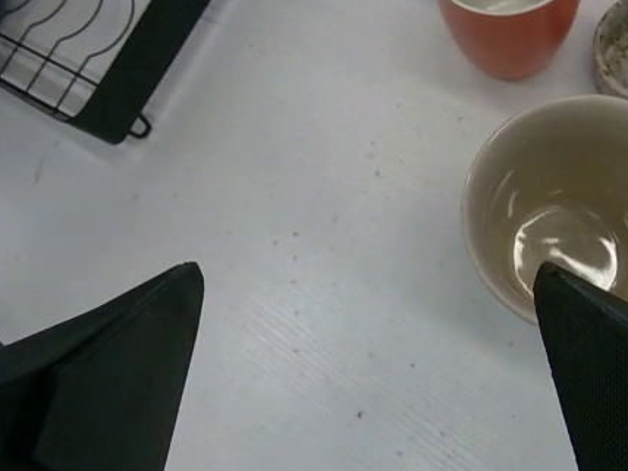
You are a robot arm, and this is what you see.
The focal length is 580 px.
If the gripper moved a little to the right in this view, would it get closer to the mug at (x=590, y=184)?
yes
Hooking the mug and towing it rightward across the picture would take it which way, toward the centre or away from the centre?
away from the centre
